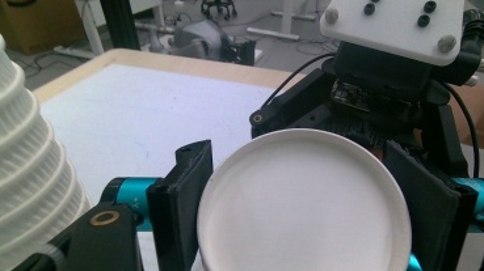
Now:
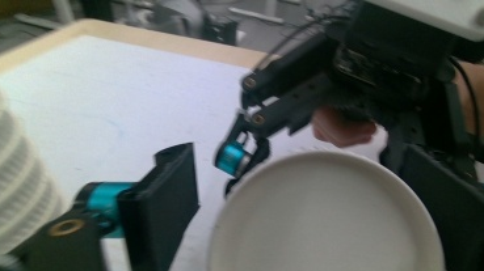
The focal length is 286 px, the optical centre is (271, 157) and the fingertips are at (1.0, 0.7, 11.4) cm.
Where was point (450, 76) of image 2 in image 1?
[445, 99]
